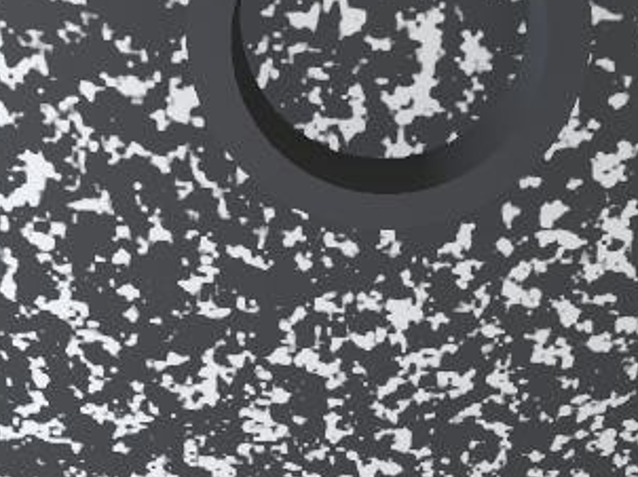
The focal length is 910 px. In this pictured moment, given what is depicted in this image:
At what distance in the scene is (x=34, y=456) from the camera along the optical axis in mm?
311

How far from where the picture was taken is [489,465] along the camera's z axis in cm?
31.2

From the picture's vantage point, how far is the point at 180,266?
0.275m

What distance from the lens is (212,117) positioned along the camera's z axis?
22.7 centimetres

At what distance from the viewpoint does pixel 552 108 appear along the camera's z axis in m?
0.225

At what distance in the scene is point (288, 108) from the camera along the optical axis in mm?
251

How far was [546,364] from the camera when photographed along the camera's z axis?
0.291 metres

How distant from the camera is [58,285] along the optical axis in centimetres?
27.9

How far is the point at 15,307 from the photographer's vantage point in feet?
0.928
